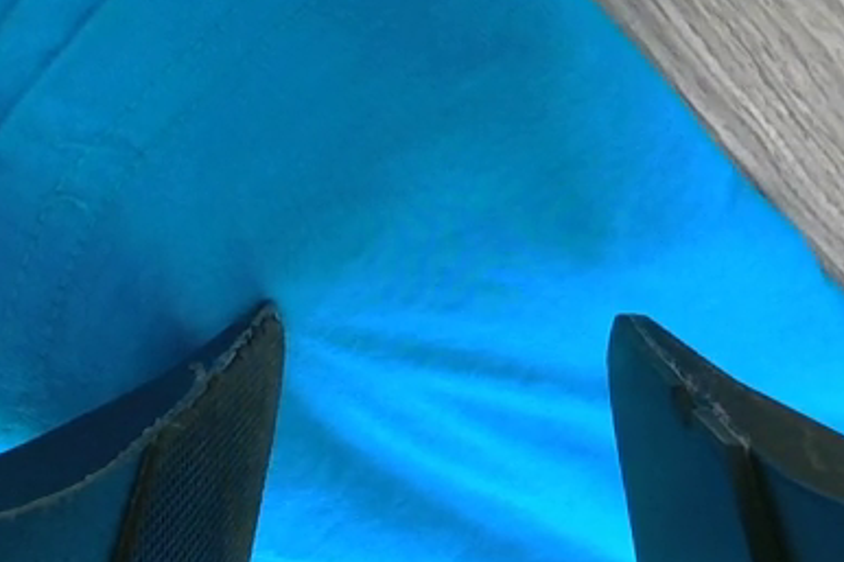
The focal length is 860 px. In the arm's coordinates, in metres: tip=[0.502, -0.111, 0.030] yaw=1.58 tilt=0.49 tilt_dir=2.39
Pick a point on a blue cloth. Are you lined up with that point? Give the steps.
Blue cloth: pixel (267, 57)
Spot straight below the gripper: (442, 309)
Error right in the image: about -0.026 m
Error up in the image: about 0.048 m
Image right, in the arm's axes = (cos(yaw), sin(yaw)) = (cos(1.58), sin(1.58)) = (-0.009, 1.000)
Image up, in the arm's axes = (-sin(yaw), cos(yaw)) = (-1.000, -0.009)
Move = error right * image right + error up * image up = -0.026 * (-0.009, 1.000) + 0.048 * (-1.000, -0.009) = (-0.048, -0.026) m
Target = tip + move = (0.502, -0.111) + (-0.048, -0.026) = (0.454, -0.137) m
Distance to move = sqrt((-0.048)^2 + (-0.026)^2) = 0.055 m
Lined up (within 0.02 m)? 0.055 >= 0.02, so no
